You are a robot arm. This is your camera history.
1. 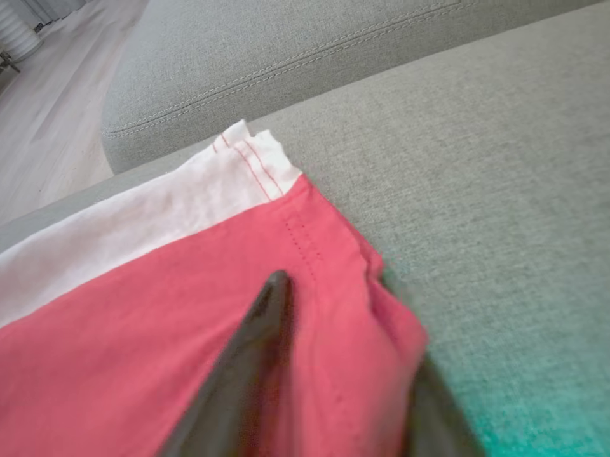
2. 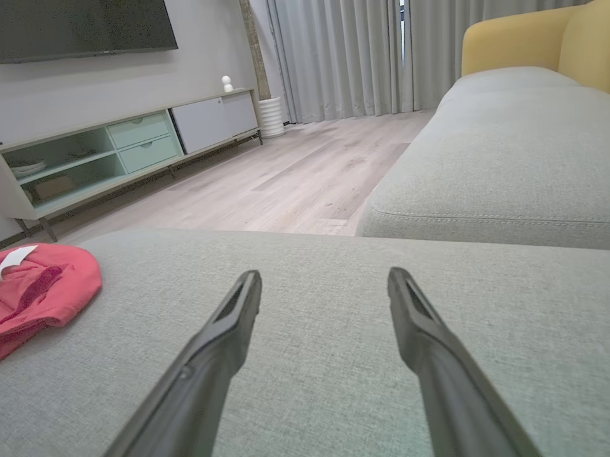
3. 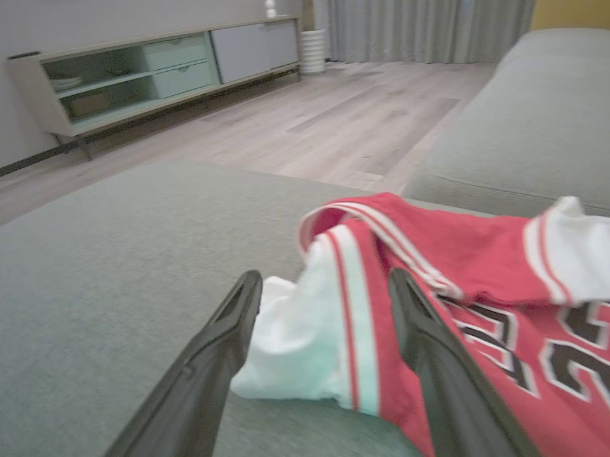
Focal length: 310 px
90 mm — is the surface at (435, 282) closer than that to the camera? no
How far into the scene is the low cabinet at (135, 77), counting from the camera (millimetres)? Depth: 1793 mm.
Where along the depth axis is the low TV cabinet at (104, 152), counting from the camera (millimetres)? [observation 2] The low TV cabinet at (104, 152) sits about 1862 mm away.
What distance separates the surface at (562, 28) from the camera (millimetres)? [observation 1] Its depth is about 162 mm.
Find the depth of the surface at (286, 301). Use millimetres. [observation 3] It's roughly 171 mm from the lens.
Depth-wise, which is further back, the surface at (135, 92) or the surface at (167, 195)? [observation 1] I'd go with the surface at (135, 92).
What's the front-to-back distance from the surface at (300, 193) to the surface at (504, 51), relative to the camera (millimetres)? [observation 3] by 2352 mm
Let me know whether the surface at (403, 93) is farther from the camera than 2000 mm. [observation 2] yes
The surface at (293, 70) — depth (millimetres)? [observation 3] Close to 3097 mm.
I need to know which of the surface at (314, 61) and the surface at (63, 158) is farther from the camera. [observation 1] Looks like the surface at (63, 158).
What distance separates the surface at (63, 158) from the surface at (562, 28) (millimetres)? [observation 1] 1404 mm
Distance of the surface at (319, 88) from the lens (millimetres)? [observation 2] The surface at (319, 88) sits about 3556 mm away.
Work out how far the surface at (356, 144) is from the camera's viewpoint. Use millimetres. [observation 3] Estimated at 1499 mm.
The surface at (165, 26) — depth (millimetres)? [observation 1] 386 mm from the camera.
